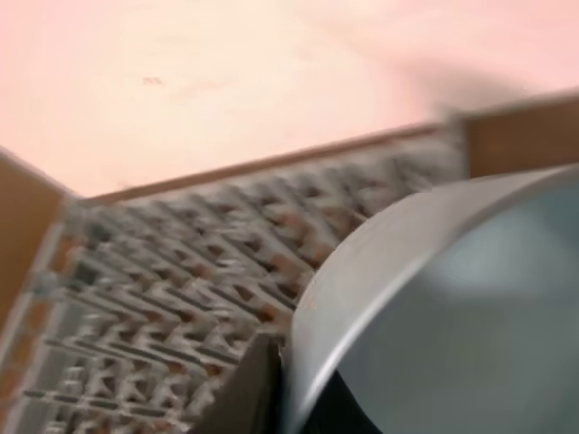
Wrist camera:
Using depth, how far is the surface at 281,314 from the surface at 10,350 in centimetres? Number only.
31.8
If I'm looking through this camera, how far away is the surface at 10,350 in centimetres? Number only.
43.1
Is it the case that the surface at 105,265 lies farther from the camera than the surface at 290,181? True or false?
true
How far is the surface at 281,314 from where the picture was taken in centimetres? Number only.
37.8
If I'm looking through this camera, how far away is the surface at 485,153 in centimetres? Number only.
39.1
